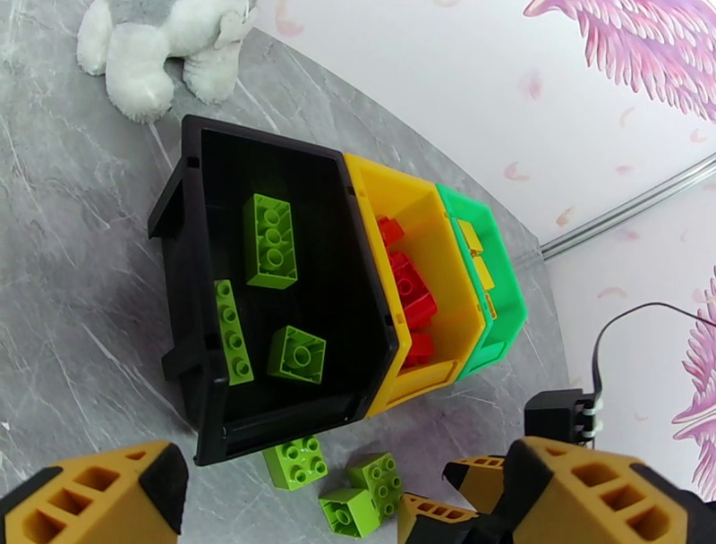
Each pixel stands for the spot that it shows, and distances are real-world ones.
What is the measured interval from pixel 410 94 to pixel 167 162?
38.6 centimetres

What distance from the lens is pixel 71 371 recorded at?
0.517ft

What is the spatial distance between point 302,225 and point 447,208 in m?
0.143

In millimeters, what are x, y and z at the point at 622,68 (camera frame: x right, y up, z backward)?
(448, 343, -392)

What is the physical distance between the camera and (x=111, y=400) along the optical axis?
6.64 inches

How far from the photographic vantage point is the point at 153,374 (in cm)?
19.2

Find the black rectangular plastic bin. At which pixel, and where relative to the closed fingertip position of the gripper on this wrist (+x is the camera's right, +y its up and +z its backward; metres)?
(191,268), offset (-0.070, 0.053, -0.064)

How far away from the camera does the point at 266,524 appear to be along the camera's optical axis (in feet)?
0.645

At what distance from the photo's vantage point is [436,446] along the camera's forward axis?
32.6 centimetres

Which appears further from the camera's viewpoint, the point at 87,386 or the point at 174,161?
the point at 174,161

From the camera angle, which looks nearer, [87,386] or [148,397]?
[87,386]

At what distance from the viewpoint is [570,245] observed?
0.791 meters

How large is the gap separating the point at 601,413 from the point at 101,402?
88.2cm

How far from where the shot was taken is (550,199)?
699 millimetres

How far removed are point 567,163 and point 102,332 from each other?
0.753m

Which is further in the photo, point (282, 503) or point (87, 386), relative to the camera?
point (282, 503)

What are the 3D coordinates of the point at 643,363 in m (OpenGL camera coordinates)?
(0.647, -0.182, -0.597)

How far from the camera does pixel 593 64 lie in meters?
0.402
